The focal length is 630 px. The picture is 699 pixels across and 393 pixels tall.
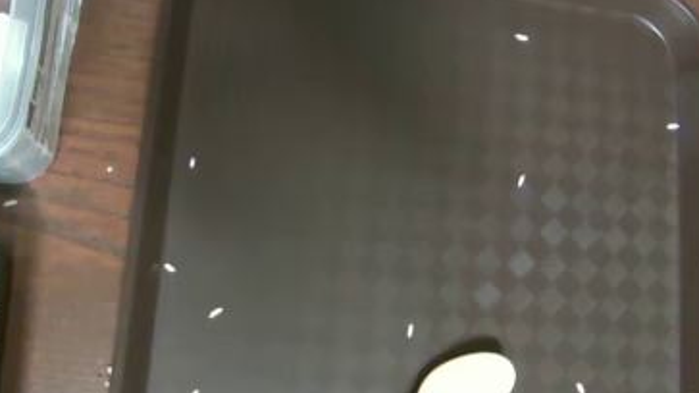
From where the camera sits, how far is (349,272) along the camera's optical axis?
1.010 ft

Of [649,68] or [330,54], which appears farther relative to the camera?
[649,68]

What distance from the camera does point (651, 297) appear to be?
0.343 m

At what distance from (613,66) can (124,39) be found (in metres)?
0.263

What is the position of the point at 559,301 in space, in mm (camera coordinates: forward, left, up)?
(330, -107, -54)

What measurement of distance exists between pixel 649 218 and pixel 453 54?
0.138 meters

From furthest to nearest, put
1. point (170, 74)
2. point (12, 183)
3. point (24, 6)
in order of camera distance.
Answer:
point (170, 74), point (12, 183), point (24, 6)

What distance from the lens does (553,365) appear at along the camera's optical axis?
32.4cm

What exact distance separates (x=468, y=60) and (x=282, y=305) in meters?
0.163

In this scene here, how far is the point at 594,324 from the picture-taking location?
0.332 metres

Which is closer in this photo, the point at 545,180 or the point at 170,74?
the point at 170,74

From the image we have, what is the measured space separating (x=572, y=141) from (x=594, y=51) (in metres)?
0.055

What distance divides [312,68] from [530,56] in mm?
120

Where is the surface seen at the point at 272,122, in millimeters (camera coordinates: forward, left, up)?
(312, 39, 37)

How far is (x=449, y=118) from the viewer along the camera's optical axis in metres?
0.333

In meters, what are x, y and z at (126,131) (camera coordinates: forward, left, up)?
(0.297, 0.109, 0.031)

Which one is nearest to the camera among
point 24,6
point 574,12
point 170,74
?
point 24,6

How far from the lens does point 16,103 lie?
22.2 cm

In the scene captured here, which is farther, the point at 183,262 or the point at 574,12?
the point at 574,12

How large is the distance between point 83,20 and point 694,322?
352mm

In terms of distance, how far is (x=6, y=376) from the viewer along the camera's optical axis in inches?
10.50

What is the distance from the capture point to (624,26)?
367mm

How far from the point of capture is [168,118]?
30.0 centimetres
